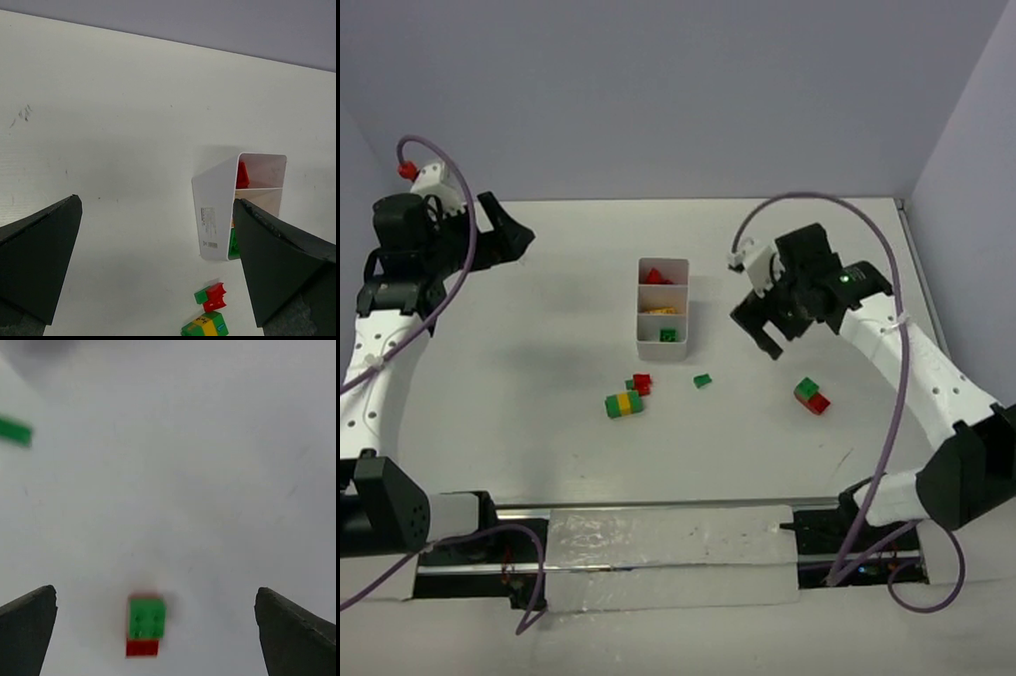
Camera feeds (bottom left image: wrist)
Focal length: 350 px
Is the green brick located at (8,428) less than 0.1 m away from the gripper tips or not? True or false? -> False.
